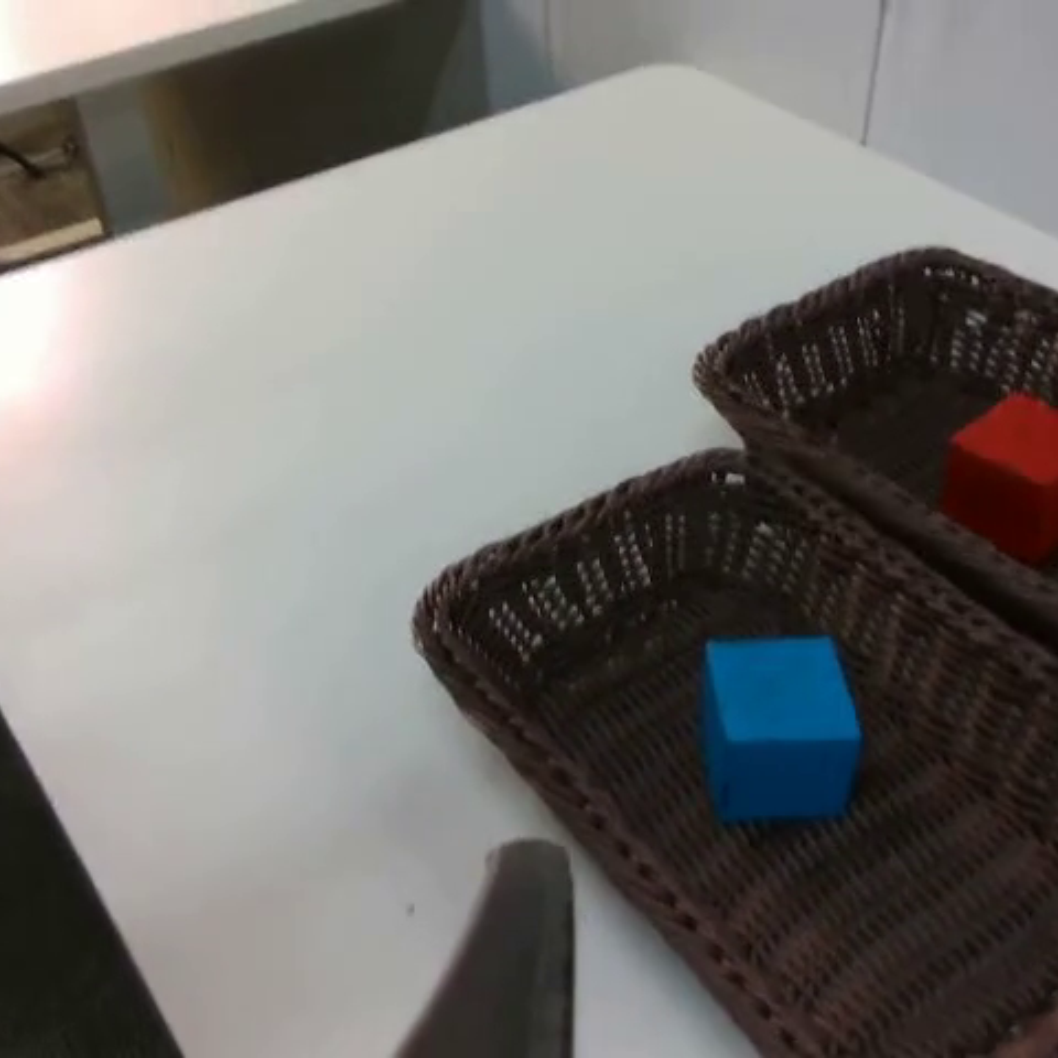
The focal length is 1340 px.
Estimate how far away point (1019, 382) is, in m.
0.70
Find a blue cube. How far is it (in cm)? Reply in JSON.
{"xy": [779, 710], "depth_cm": 49.4}
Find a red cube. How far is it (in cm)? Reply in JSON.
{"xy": [1023, 474], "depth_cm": 58.2}
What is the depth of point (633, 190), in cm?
93.4
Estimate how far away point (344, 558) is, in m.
0.66
